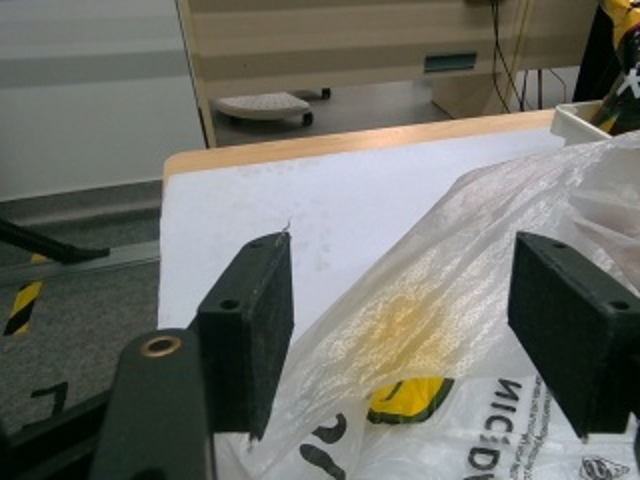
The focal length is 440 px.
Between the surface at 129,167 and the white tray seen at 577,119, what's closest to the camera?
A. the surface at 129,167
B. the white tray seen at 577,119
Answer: B
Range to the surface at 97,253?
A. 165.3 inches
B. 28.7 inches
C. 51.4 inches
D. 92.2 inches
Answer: C
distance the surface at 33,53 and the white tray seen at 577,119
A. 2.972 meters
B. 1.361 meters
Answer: B
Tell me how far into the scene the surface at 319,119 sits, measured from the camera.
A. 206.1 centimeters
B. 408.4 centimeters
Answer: A
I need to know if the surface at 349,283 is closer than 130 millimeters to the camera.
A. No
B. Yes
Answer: A
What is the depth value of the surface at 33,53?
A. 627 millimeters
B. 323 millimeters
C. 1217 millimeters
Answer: C
